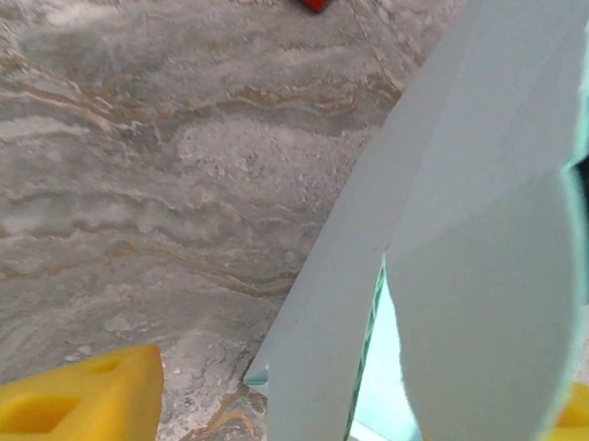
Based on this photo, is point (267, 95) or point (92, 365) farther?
point (267, 95)

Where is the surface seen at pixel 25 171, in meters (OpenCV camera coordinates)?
(-0.125, -0.023, 0.203)

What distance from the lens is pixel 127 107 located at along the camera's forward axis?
23.5cm

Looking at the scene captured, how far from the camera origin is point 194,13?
277 millimetres

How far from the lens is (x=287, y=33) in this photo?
29.9 cm

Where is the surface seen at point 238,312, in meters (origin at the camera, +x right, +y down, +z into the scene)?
(-0.027, 0.044, 0.215)

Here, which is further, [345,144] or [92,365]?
[345,144]

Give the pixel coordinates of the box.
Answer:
(460, 270)

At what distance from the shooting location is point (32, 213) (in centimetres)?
19.8

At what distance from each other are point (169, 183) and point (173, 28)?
0.106 m

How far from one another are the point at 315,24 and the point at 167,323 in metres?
0.227

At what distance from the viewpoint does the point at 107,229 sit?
20.7 cm

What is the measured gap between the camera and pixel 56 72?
0.747ft

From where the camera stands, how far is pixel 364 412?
8.47 inches

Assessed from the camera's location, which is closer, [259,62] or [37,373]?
[37,373]

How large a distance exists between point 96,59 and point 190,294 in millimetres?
140

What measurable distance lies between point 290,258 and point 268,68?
12.5 cm

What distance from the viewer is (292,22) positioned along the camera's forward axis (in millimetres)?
305
